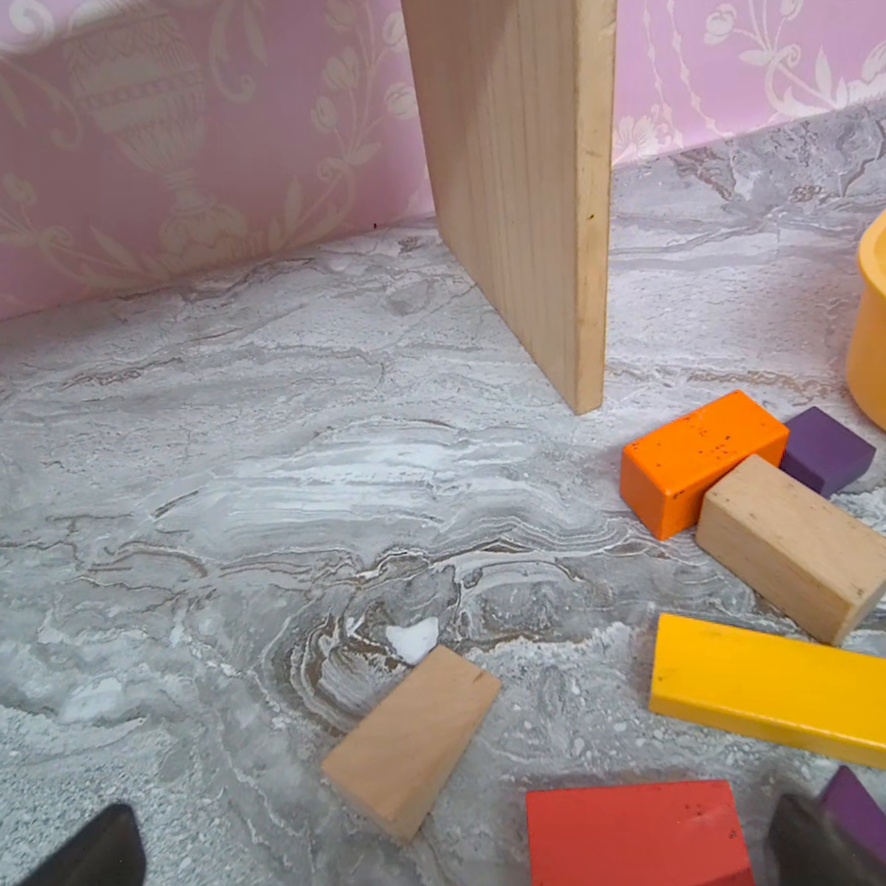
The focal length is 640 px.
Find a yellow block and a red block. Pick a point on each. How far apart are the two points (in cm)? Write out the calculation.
Yellow block: pixel (851, 707), depth ~ 19.6 cm
Red block: pixel (637, 848), depth ~ 17.9 cm
Gap in the image plane ~ 7.7 cm
Depth gap = 19.6 - 17.9 = 1.7 cm
Distance = sqrt(gap in the image plane**2 + depth gap**2) = sqrt(7.7**2 + 1.7**2) = 7.9 cm
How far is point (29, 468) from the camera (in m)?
0.349
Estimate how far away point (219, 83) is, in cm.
41.9
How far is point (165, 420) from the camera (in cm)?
35.8
